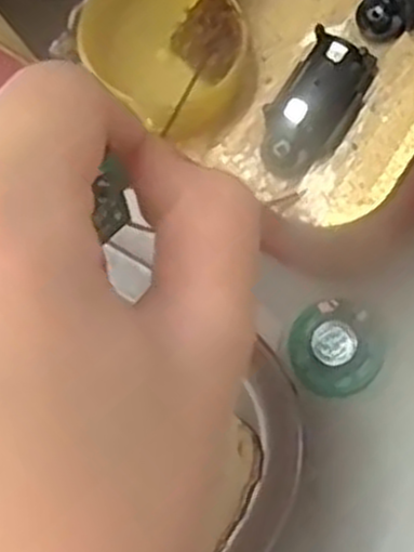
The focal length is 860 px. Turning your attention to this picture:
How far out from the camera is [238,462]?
9.88 inches

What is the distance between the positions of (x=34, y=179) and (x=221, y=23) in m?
0.09

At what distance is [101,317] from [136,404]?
0.01 meters

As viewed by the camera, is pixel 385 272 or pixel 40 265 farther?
pixel 385 272

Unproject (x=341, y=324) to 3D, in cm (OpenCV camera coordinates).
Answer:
(4.0, 1.4, 25.6)

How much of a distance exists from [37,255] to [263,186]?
0.10 metres

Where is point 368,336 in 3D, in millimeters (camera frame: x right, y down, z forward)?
(49, 18, 259)

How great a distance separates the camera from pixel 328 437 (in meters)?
0.26

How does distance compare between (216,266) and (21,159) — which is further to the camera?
(216,266)

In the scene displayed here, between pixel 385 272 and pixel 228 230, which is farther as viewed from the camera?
pixel 385 272

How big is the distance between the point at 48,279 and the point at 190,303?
3.3cm

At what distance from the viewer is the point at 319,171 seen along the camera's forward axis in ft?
0.68

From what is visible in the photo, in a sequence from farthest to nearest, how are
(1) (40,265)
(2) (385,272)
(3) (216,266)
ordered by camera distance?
(2) (385,272) → (3) (216,266) → (1) (40,265)

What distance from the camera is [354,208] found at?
8.07 inches

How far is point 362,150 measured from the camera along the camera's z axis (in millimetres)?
207

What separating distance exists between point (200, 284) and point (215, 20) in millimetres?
82

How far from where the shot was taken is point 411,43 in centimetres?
21.0

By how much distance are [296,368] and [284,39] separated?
99mm

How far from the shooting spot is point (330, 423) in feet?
0.85

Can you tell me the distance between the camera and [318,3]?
0.715 ft

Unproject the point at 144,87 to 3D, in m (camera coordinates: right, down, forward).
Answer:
(-0.015, -0.046, 0.211)

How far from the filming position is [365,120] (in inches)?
8.21

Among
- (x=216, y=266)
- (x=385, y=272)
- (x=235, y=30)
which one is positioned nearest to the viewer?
(x=216, y=266)
